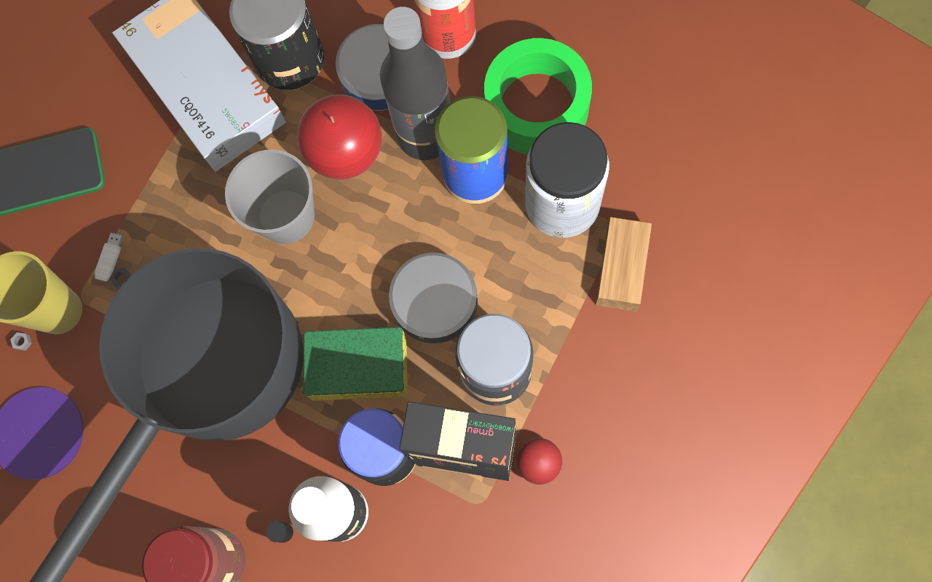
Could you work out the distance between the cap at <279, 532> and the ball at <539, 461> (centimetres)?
25 cm

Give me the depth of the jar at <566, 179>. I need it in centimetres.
92 cm

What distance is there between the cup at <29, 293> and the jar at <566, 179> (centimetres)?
54 cm

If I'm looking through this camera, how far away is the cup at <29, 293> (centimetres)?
103 cm

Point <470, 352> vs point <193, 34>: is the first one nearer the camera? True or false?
true

